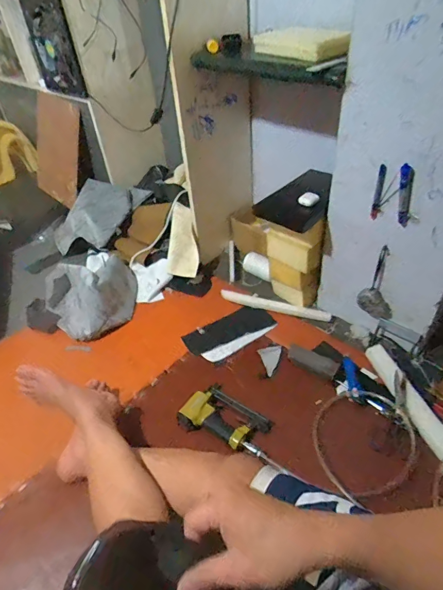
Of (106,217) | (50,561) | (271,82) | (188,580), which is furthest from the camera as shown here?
(106,217)

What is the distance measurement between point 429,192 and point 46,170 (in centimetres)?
145.4

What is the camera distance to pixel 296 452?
0.889m

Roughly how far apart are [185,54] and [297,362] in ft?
2.816

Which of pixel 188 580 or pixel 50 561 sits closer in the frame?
pixel 188 580

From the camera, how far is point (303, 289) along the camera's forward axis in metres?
1.131

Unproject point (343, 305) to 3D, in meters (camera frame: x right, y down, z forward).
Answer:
(0.357, 0.031, 1.124)

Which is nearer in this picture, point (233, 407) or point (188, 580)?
point (188, 580)

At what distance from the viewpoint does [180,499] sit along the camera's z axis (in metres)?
0.661

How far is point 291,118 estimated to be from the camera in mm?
1120

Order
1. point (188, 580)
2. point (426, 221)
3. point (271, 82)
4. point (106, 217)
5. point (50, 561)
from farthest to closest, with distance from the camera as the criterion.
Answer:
point (106, 217) > point (271, 82) > point (426, 221) > point (50, 561) > point (188, 580)

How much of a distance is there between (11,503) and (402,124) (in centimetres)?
116.0

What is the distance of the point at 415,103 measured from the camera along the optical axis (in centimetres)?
74.6

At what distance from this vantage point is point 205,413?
918mm

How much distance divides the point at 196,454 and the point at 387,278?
65.8 cm

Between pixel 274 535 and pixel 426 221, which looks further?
pixel 426 221

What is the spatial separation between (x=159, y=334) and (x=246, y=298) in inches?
11.58

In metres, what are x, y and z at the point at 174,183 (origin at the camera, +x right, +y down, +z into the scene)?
(-0.170, -0.409, 1.402)

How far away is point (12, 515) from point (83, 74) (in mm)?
1319

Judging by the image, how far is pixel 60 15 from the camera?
1.222m

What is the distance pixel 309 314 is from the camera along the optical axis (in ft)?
3.850

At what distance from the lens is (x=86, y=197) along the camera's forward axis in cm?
153.0

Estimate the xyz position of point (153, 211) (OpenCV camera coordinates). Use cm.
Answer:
(-25.8, -31.9, 146.1)
